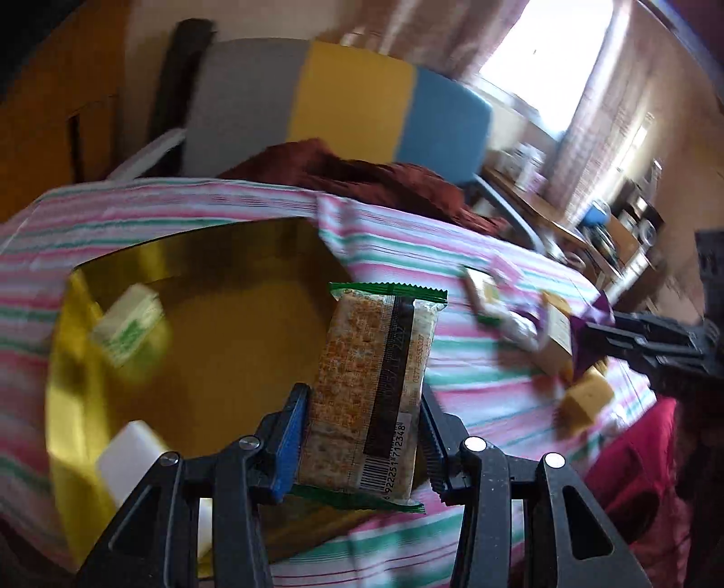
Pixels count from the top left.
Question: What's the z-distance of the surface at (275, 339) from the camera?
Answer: The camera is 24.8 centimeters from the surface at (275, 339).

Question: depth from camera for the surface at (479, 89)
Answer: Close to 90.2 centimeters.

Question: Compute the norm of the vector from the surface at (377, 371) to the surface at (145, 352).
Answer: Approximately 21.9 centimeters.

